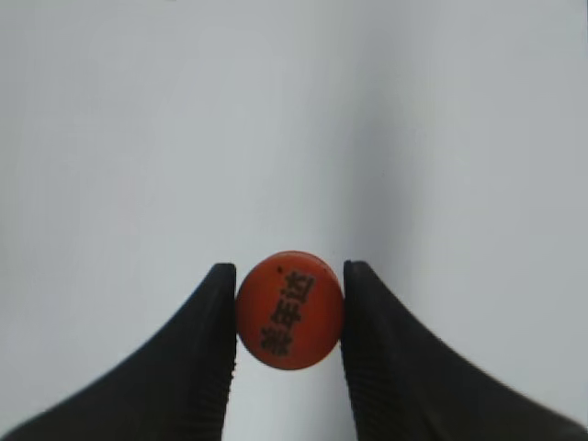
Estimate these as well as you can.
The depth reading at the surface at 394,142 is 42.2 cm.
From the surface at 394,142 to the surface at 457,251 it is 11.5 cm.
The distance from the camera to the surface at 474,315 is 40.3 cm.
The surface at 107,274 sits 41.4 cm from the camera.
